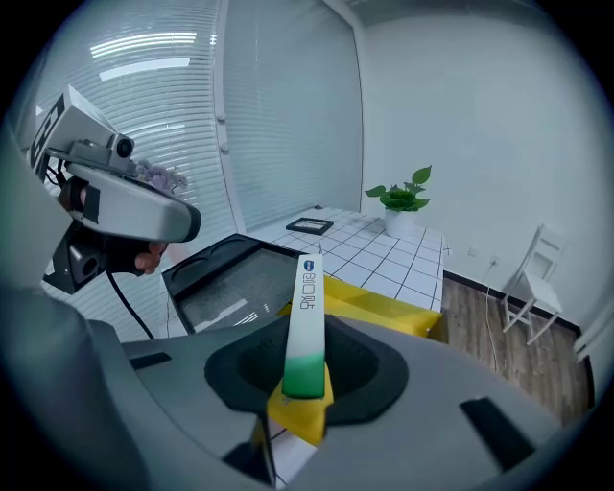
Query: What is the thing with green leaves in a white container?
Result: A potted plant
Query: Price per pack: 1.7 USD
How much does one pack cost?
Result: 1.7 USD
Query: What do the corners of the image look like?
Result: Dark, with a rounded fisheye-style edge
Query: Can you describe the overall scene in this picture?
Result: A gripper is in a room with a white-tiled table, a potted plant and a dark framed tray-like object. Another gripper-like device is being held by a hand on the left, in front of windows with blinds. A white chair stands on a wood-look floor on the right.
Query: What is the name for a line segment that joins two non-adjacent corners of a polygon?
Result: It is called a diagonal.
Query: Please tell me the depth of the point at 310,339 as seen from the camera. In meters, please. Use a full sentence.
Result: The camera depth at the point at 310,339 is 0.082 m.
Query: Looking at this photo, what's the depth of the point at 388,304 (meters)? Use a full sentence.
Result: Looking through the camera, the point at 388,304 is about 0.194 m away.
